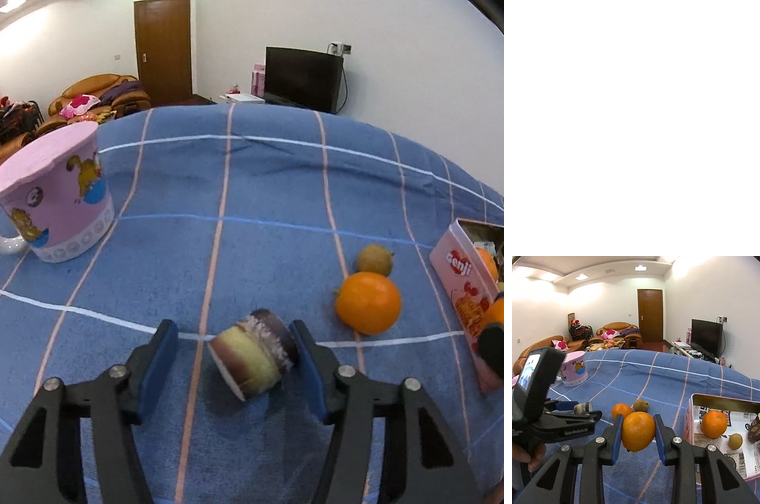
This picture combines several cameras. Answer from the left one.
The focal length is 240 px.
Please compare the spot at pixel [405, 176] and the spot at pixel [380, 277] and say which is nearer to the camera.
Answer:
the spot at pixel [380, 277]
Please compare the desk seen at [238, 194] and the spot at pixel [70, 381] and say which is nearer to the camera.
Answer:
the spot at pixel [70, 381]
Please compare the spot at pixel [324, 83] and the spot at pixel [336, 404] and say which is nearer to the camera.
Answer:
the spot at pixel [336, 404]
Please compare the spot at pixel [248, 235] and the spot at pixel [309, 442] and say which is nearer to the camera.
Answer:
the spot at pixel [309, 442]
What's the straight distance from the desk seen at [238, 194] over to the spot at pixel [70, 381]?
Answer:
approx. 7.1 inches
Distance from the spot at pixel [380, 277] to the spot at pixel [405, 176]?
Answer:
approx. 6.1 inches
